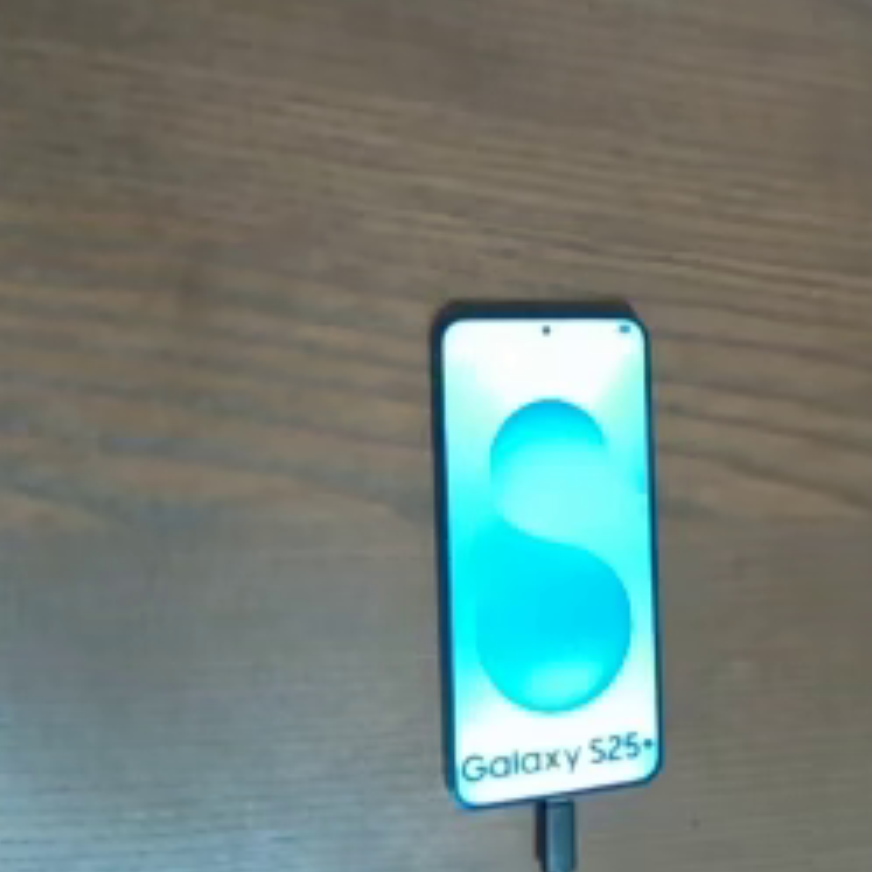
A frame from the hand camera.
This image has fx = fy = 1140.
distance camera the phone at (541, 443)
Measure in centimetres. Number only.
37.2
